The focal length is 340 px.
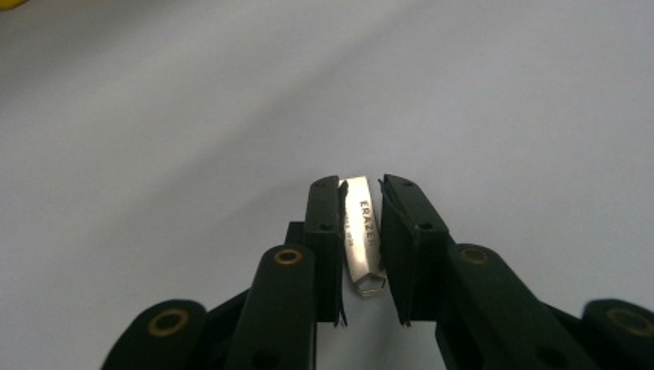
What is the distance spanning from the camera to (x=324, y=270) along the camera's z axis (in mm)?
74

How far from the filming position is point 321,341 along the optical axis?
10.2cm

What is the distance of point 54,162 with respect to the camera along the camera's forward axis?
0.120 m

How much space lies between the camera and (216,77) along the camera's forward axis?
0.131 metres

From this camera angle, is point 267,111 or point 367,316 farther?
point 267,111

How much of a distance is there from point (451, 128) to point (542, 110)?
0.037 metres

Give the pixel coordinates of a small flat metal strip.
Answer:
[363, 232]

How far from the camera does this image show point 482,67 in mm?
133

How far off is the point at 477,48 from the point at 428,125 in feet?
0.139

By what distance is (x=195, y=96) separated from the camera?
12.9 centimetres

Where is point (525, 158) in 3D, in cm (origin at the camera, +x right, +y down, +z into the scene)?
(7.2, -1.0, 12.1)

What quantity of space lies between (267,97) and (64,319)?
9.9 cm

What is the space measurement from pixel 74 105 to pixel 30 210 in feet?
0.137

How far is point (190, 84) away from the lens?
131mm

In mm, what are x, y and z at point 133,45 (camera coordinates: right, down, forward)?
(-80, -57, 136)

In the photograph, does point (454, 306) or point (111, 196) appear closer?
point (454, 306)

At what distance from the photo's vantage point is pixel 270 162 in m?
0.120

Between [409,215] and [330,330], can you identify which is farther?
[330,330]
